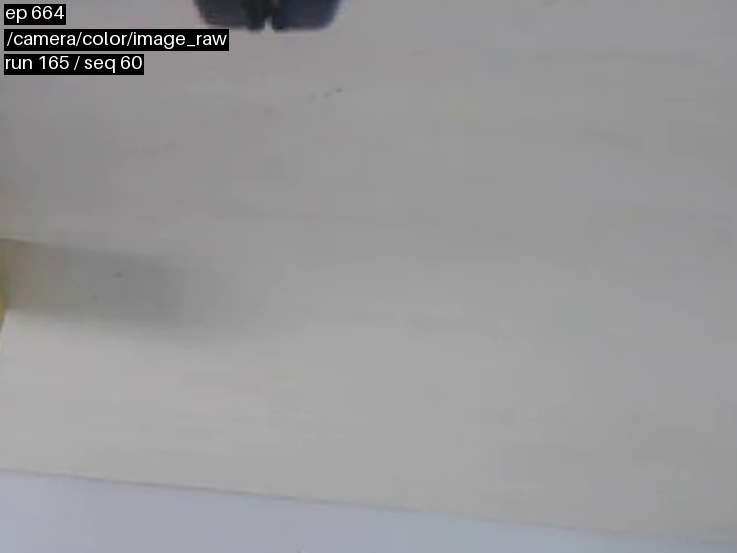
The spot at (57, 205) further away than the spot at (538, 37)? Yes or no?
yes
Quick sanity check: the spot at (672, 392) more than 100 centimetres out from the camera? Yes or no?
no
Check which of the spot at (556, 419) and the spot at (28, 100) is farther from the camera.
the spot at (556, 419)
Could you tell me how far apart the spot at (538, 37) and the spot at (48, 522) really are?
about 44.5 centimetres
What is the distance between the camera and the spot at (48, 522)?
about 65.3 centimetres
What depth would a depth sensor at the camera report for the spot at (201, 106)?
about 38.3 centimetres
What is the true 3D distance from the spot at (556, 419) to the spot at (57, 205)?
about 28.0 centimetres
